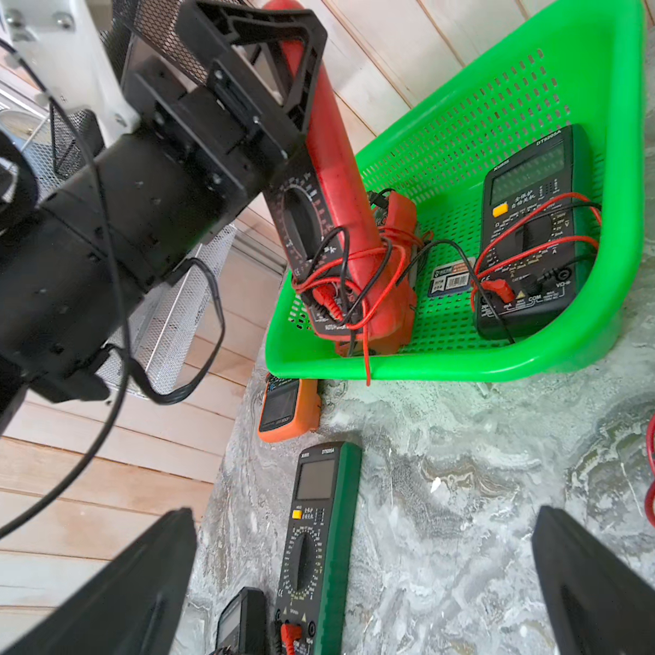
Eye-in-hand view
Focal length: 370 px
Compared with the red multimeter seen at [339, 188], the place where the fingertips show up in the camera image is lower.
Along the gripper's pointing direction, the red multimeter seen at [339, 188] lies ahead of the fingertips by 18 centimetres.
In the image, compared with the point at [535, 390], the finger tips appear lower.
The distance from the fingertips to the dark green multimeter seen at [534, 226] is 25 centimetres.
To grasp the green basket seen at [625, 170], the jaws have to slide right.
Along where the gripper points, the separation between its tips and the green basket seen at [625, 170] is 13 centimetres.
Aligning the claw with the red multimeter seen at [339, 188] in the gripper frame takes 2 centimetres to the left and 6 centimetres up.
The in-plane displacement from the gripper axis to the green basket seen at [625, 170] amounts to 12 centimetres to the right and 7 centimetres up.
